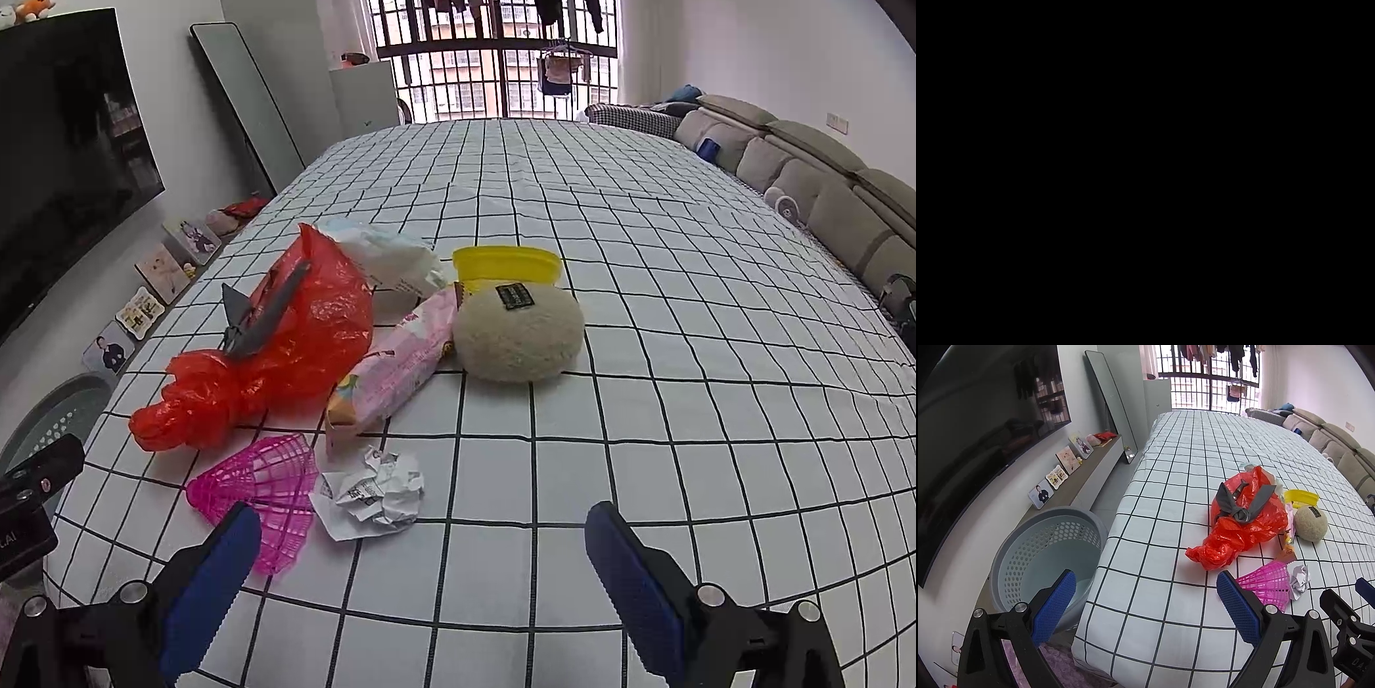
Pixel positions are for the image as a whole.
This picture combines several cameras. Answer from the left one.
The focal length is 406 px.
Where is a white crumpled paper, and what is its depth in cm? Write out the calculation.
Location: (373, 495)
Opposite edges: (315, 513), (422, 476)
Span in pixels = sqrt((422 - 315)^2 + (513 - 476)^2) = 113 px
Actual span ≈ 4.9 cm
Depth = focal length * actual span / span in pixels = 406 * 4.9 / 113 = 17.6 cm
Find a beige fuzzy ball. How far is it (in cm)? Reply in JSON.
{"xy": [517, 334], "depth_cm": 20.0}
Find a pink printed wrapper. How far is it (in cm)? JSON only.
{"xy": [396, 364], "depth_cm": 21.0}
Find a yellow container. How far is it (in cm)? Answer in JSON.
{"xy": [507, 265], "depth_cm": 22.6}
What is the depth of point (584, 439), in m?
0.195
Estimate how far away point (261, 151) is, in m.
1.562
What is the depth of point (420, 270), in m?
0.257
